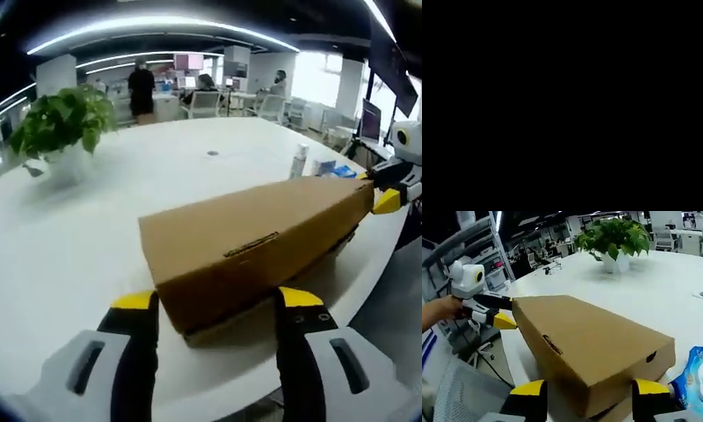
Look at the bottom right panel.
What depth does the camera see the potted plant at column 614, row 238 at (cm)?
54.9

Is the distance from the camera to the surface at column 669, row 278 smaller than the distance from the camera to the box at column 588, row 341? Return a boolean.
false

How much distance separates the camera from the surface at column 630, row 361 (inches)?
4.0

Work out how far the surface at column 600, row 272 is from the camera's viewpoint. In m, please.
0.763

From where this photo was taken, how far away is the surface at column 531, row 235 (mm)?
5930

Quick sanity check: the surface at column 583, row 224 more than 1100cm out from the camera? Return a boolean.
false

